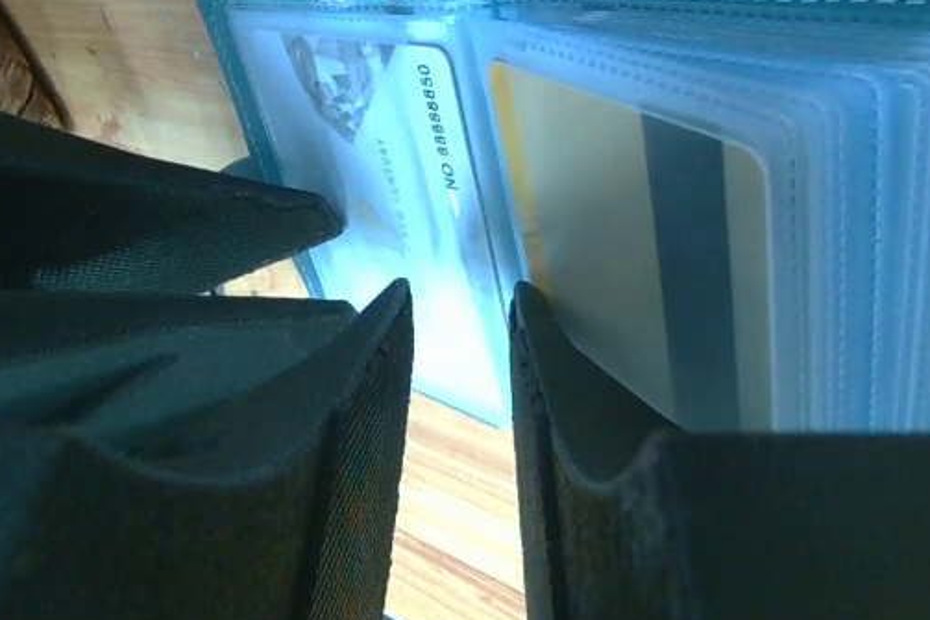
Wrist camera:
> Is the card holder seen at column 921, row 87 too far for the gripper's fingertips, given they can travel 5.5 cm at most? Answer in JSON.
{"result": true}
> in the frame, does the card holder seen at column 921, row 87 sit left or right of the thin card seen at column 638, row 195? Answer in JSON.
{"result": "right"}
> The card holder seen at column 921, row 87 remains still. In the picture, must the thin card travel down or up to get to it? Answer in JSON.
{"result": "up"}
